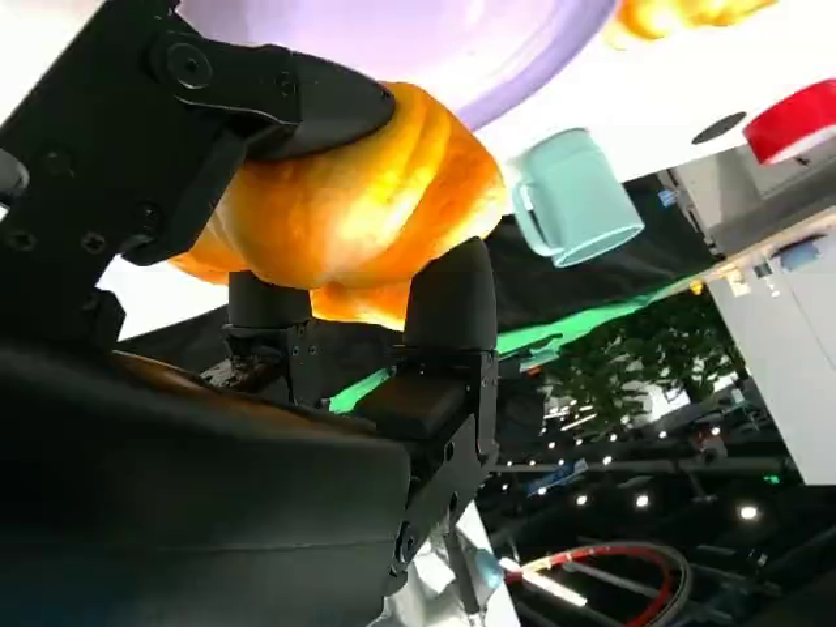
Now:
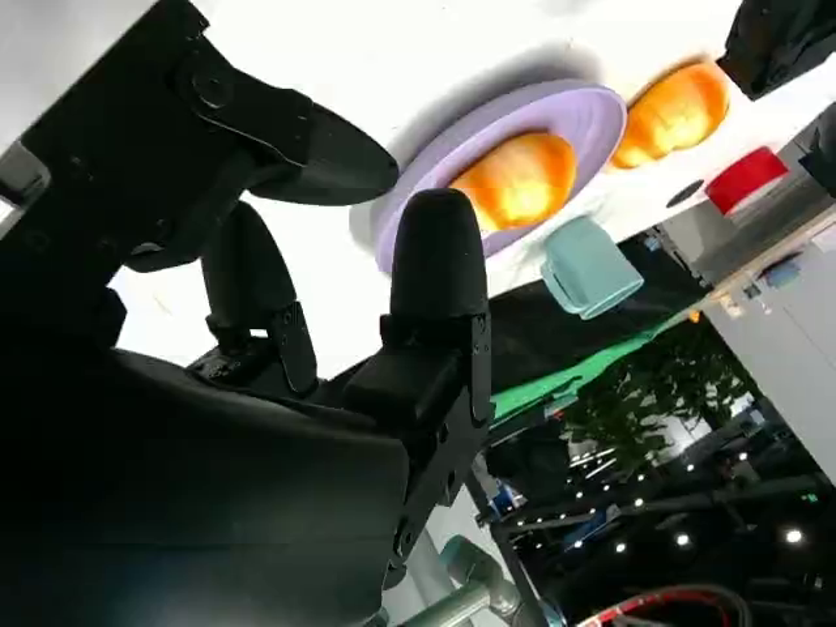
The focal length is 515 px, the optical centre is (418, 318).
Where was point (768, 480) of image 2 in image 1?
[736, 456]
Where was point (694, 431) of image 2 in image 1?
[673, 402]
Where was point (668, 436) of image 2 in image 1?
[646, 404]
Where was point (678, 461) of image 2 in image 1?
[652, 427]
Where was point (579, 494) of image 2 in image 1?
[551, 444]
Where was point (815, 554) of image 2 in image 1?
[765, 531]
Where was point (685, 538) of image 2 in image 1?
[644, 500]
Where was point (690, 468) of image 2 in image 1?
[662, 435]
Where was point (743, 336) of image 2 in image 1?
[743, 315]
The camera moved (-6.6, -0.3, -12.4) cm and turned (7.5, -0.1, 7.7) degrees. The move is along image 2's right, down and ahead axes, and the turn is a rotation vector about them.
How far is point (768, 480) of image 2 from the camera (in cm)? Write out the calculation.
In image 1: (736, 456)
Lens distortion: small
Corrected for the turn = (736, 456) rotated by (-7.5, 0.1, -7.7) degrees = (771, 485)
Shift in y = 485 - 480 = 5 px, too small to triangulate
Depth by eye ≈ 418.8 cm
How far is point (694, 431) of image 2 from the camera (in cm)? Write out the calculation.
In image 1: (673, 402)
Lens distortion: small
Corrected for the turn = (673, 402) rotated by (-7.5, 0.1, -7.7) degrees = (695, 437)
Shift in y = 437 - 431 = 6 px, too small to triangulate
Depth by eye ≈ 420.2 cm
